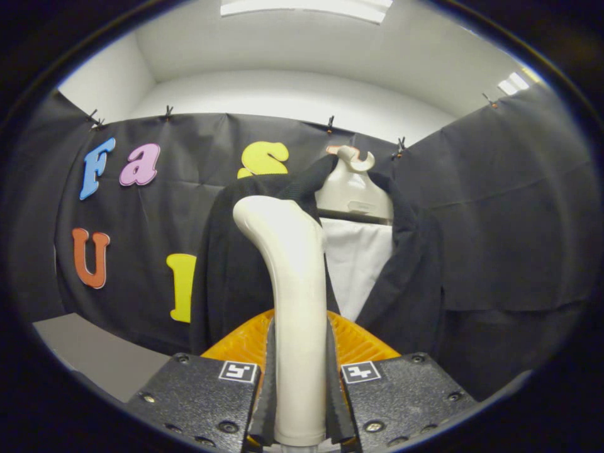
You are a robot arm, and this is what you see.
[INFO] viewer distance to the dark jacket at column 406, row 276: 22.7 cm.
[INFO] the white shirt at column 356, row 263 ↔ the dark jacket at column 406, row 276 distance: 7.1 cm.
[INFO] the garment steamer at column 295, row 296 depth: 11.0 cm.
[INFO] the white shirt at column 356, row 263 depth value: 24.1 cm.
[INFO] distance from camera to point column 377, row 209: 28.0 cm.
